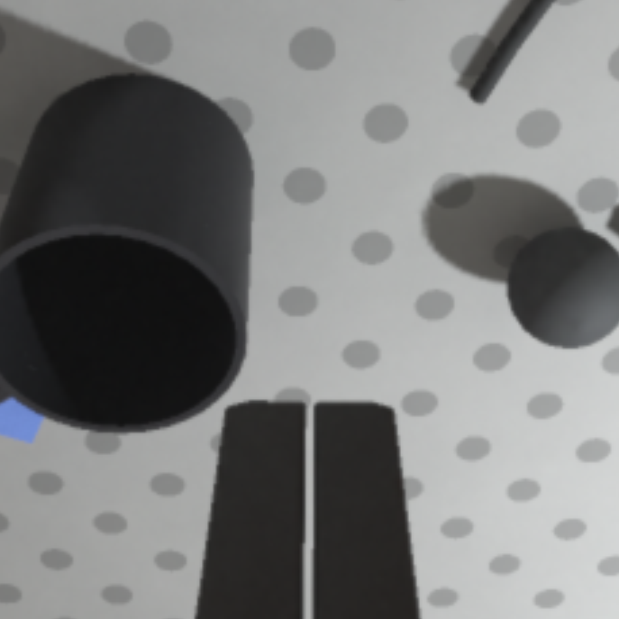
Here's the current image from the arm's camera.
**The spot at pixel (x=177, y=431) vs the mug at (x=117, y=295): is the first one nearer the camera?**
no

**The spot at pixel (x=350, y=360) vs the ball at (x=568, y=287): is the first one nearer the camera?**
no

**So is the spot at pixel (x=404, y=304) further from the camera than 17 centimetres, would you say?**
yes

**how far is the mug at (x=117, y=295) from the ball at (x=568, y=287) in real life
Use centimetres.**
15.4 centimetres

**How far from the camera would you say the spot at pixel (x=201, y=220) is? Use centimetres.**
29.9 centimetres

